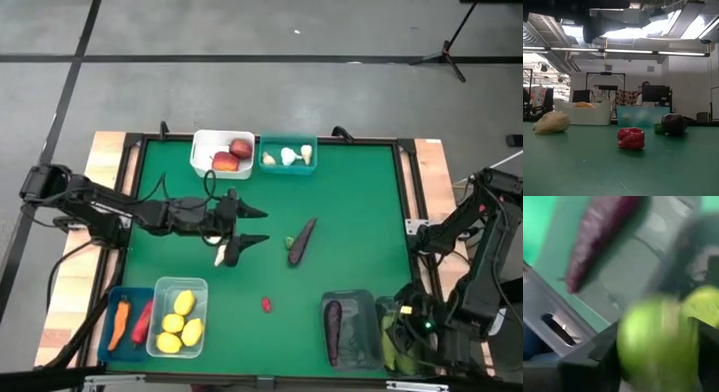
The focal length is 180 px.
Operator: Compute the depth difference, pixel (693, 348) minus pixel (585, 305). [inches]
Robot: about -7.8 inches
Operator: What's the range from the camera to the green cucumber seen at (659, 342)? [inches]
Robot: about 2.9 inches
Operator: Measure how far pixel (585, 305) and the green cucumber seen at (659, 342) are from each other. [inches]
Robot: about 8.4 inches
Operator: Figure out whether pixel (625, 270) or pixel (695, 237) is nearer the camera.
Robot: pixel (695, 237)
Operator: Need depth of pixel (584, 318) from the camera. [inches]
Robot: about 10.9 inches
